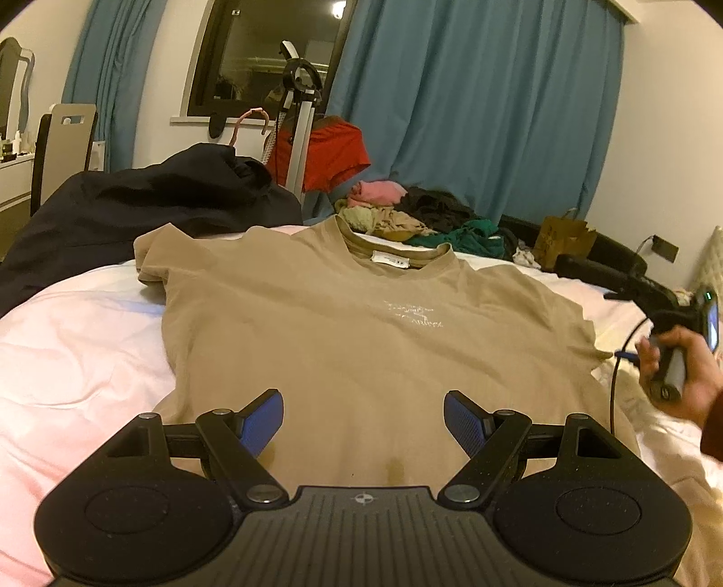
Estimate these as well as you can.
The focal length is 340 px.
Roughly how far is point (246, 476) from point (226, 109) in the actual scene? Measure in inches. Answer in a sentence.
The straight-line distance between point (246, 476) and point (226, 109) is 69.1 in.
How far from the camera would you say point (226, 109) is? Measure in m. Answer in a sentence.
Point (226, 109) has a depth from the camera of 1.316 m.
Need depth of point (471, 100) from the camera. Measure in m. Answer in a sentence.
The range from the camera to point (471, 100) is 1.322 m.
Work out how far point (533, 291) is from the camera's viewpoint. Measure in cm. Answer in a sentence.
From the viewpoint of this photo, point (533, 291) is 46.7 cm away.
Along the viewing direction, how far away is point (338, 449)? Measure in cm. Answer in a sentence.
Looking through the camera, point (338, 449) is about 20.5 cm away.
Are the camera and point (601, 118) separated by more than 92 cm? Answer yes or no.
Yes.
